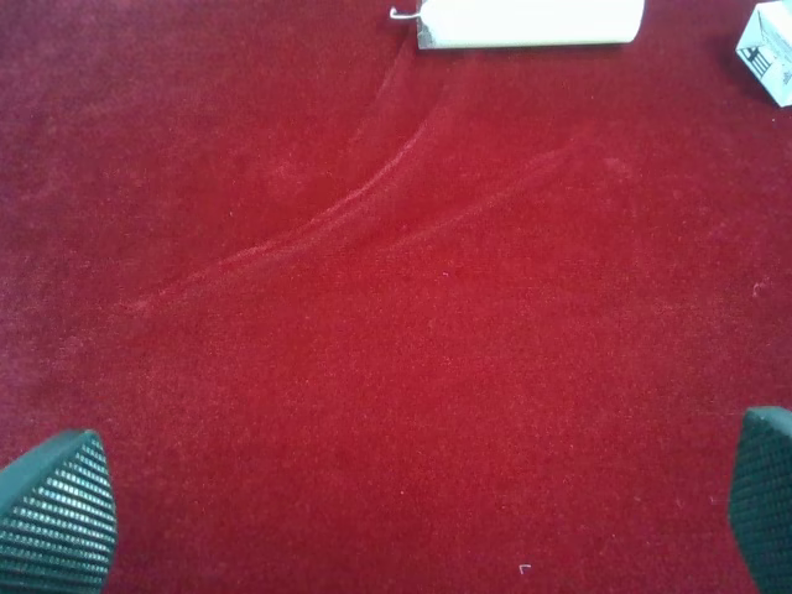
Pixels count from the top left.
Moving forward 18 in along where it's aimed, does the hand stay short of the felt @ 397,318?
no

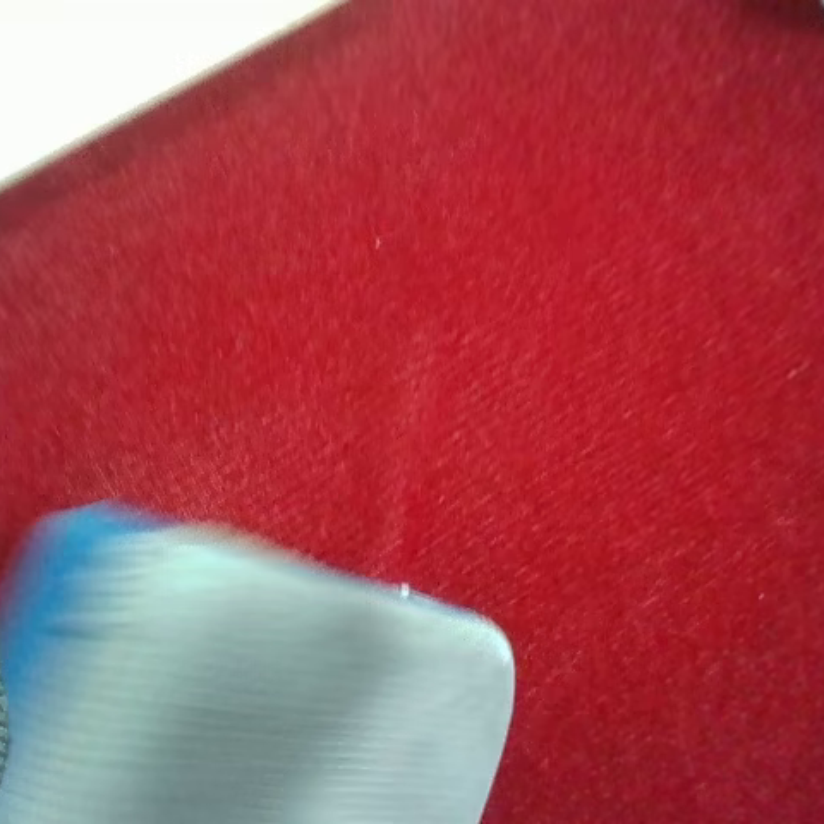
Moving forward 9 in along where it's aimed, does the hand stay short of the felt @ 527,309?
no

